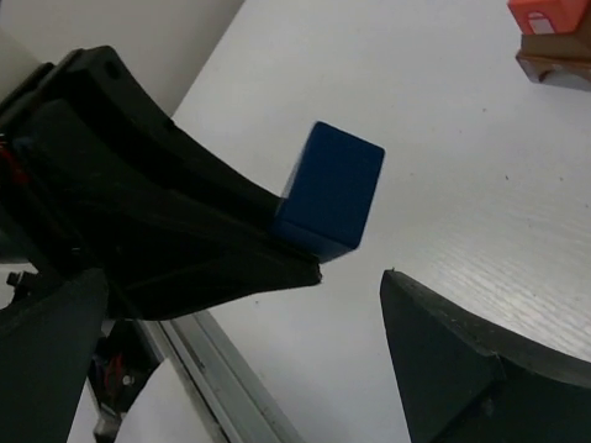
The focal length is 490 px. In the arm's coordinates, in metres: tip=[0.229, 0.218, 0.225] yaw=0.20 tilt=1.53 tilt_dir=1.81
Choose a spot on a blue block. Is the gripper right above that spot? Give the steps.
Blue block: pixel (327, 200)
Where the gripper would land: (509, 413)
Error right in the picture ≈ 0.018 m (measured in the arm's xy plane; from this camera angle, the point appears left of the landing spot)
Error up in the picture ≈ 0.036 m
Picture right, in the arm's axes = (cos(yaw), sin(yaw)) = (cos(0.20), sin(0.20)) = (0.980, 0.199)
Picture up, in the arm's axes = (-sin(yaw), cos(yaw)) = (-0.199, 0.980)
Move = error right * picture right + error up * picture up = 0.018 * (0.980, 0.199) + 0.036 * (-0.199, 0.980) = (0.010, 0.039) m
New position = tip + move = (0.229, 0.218) + (0.010, 0.039) = (0.239, 0.257) m
Distance to move = sqrt(0.010^2 + 0.039^2) = 0.040 m
Lined up (within 0.02 m)? 0.040 >= 0.02, so no
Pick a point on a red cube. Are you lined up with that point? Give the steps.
Red cube: pixel (549, 0)
Where the gripper would land: (509, 413)
Error right in the picture ≈ 0.111 m
Error up in the picture ≈ 0.181 m
Picture right, in the arm's axes = (cos(yaw), sin(yaw)) = (cos(0.20), sin(0.20)) = (0.980, 0.199)
Picture up, in the arm's axes = (-sin(yaw), cos(yaw)) = (-0.199, 0.980)
Move = error right * picture right + error up * picture up = 0.111 * (0.980, 0.199) + 0.181 * (-0.199, 0.980) = (0.073, 0.199) m
New position = tip + move = (0.229, 0.218) + (0.073, 0.199) = (0.302, 0.417) m
Distance to move = sqrt(0.073^2 + 0.199^2) = 0.212 m
Lined up (within 0.02 m)? 0.212 >= 0.02, so no
